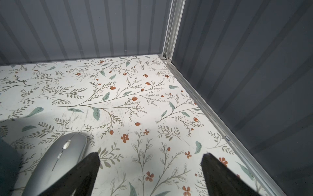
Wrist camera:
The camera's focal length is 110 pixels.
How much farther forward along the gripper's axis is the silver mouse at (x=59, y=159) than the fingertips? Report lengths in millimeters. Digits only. 47
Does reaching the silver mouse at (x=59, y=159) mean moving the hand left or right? left
